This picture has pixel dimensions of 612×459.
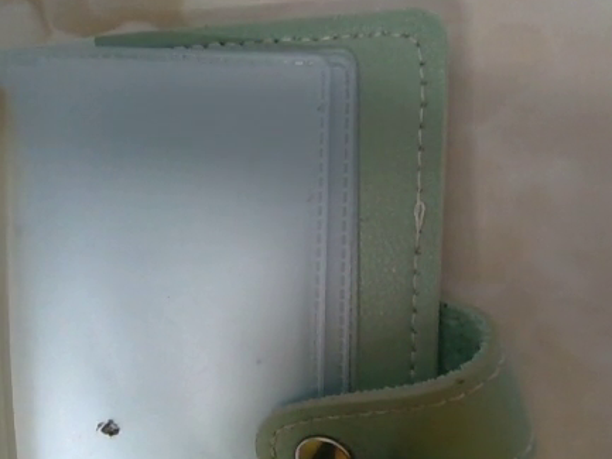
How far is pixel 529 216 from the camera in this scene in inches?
3.21

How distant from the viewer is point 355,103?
0.083m

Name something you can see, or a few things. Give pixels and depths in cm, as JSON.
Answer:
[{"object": "grey-green card holder", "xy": [393, 188], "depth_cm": 8.2}]

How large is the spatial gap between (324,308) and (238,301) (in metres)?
0.014

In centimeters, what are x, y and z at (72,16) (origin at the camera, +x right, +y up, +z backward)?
(-4.2, 3.8, -10.6)

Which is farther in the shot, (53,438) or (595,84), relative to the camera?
(53,438)

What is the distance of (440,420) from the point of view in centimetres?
7.7

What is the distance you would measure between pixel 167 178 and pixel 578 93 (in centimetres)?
6.4

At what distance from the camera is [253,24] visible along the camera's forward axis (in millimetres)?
93

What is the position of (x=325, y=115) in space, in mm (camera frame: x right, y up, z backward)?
(3, 17, -84)

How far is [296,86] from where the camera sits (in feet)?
0.280

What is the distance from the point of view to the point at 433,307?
0.264 feet

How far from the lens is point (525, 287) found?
0.270 feet

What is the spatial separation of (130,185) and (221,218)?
0.017 m

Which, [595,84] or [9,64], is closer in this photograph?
[595,84]

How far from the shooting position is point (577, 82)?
7.9 centimetres

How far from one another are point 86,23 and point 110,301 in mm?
50
